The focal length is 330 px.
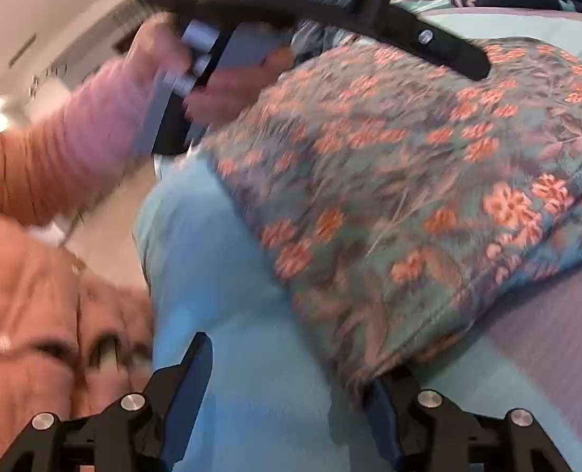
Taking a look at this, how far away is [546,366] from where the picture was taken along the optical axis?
0.290ft

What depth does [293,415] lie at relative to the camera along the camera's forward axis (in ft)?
0.42

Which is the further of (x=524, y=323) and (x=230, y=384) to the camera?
(x=230, y=384)

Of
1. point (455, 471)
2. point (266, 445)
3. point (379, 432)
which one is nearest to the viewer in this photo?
point (455, 471)

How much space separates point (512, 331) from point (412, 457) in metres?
0.08

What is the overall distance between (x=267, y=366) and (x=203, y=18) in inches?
6.30

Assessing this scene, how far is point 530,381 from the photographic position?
0.290ft

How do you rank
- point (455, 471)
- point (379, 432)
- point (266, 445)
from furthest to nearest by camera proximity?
point (266, 445)
point (379, 432)
point (455, 471)

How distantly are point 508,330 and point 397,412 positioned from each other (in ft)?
0.22

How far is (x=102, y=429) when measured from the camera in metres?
0.06

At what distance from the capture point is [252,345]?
0.548 ft

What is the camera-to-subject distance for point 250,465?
0.386ft

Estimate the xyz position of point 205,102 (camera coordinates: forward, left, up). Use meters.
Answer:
(0.157, 0.044, 0.070)

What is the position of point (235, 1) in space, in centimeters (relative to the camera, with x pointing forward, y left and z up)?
(9.2, 1.9, 8.3)

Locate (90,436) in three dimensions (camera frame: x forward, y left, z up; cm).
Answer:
(6.3, 5.4, -5.3)

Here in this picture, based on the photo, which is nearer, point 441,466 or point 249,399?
point 441,466

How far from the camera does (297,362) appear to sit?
14.7 cm

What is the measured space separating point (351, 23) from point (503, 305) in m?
0.12

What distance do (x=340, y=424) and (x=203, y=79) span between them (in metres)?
0.17

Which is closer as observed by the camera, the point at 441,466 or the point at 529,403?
the point at 441,466

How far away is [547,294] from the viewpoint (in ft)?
0.35

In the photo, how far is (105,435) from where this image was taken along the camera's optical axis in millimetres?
61

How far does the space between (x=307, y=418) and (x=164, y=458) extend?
7.6cm
